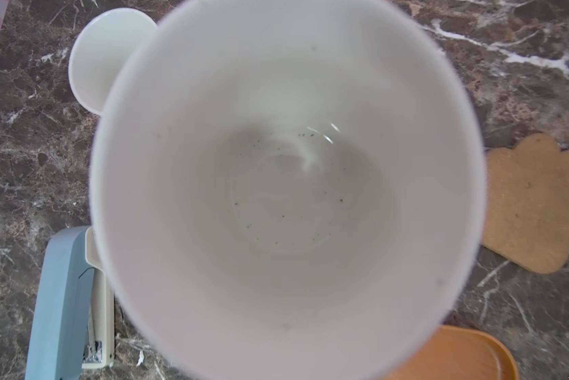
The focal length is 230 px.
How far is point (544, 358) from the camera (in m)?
0.219
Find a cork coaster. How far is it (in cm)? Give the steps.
Pixel: (546, 209)
Endpoints: (542, 272), (549, 136)
Apparent size = sqrt((549 - 542)**2 + (272 - 136)**2) = 136 px
Real size ~ 12.6 cm
Distance = focal length * real size / apparent size = 230 * 12.6 / 136 = 21.3 cm
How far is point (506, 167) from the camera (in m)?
0.232
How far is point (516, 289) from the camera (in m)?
0.227
